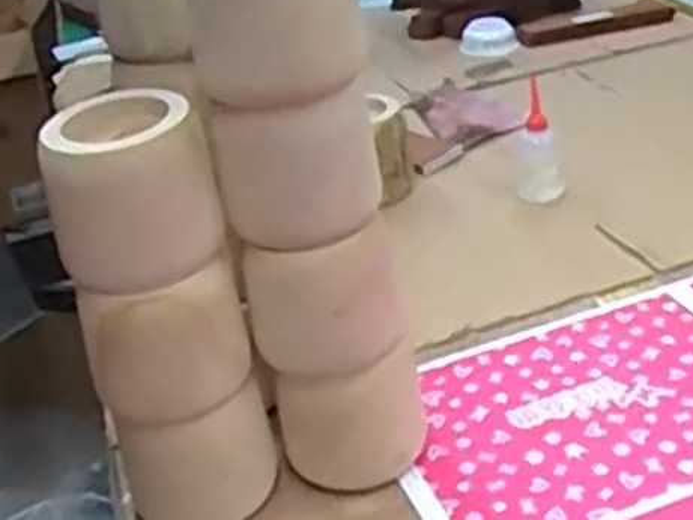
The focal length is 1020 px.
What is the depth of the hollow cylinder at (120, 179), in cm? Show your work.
Edge pixels: (109, 92), (153, 289)
Physical size ≈ 17.4 cm
Size in pixels = √((153 - 109)² + (289 - 92)²) = 202 px
Depth = focal length · physical size / size in pixels = 1020 · 17.4 / 202 = 87.9 cm
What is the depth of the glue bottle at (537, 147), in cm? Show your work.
Edge pixels: (528, 78), (558, 199)
Physical size ≈ 17.5 cm
Size in pixels = √((558 - 528)² + (199 - 78)²) = 125 px
Depth = focal length · physical size / size in pixels = 1020 · 17.5 / 125 = 142.8 cm
